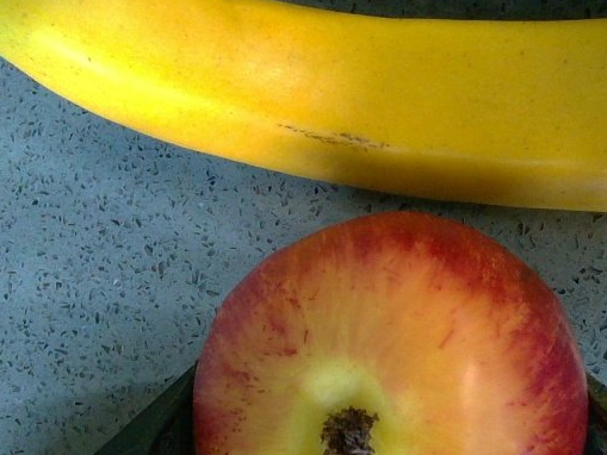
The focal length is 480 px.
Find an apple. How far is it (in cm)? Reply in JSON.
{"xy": [391, 392], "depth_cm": 6.6}
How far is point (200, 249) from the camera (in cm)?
14.5
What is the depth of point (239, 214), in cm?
14.3
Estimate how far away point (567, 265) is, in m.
0.121
